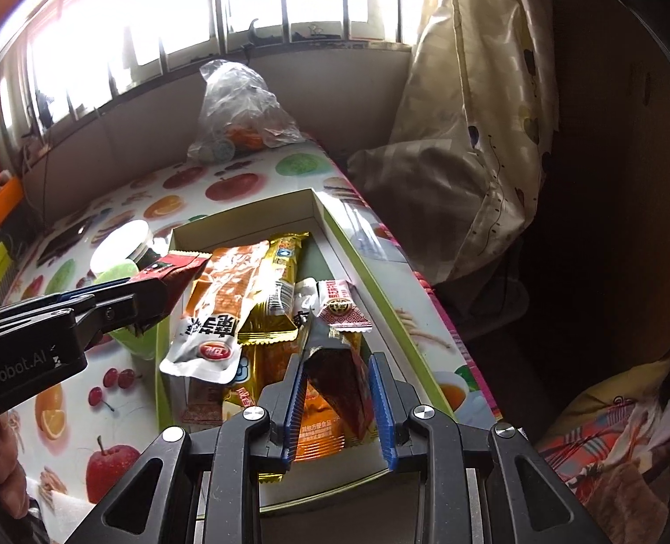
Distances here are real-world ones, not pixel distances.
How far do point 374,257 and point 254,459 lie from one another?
199 millimetres

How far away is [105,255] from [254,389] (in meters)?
0.19

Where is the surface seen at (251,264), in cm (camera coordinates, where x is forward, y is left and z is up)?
(19.3, 6.2, 0.6)

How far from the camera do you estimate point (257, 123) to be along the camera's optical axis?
391mm

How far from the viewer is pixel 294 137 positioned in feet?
1.36

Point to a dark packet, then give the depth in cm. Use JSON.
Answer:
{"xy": [340, 379], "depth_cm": 10.6}

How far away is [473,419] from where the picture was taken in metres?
0.13

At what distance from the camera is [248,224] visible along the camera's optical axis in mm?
260

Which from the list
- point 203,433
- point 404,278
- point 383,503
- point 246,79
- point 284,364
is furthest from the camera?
point 246,79

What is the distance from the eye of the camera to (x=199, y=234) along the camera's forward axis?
0.24 meters

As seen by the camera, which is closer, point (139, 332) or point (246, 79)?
point (139, 332)

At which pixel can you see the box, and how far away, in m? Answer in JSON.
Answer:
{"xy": [371, 299], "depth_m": 0.180}

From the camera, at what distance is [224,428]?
0.07 m

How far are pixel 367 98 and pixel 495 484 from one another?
710 mm

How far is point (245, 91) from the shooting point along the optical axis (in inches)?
14.22

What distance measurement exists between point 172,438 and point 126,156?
27.35 inches

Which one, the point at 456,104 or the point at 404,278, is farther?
the point at 456,104

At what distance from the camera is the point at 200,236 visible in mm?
247

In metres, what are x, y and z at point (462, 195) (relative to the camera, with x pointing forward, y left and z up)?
(0.488, -0.254, 0.157)
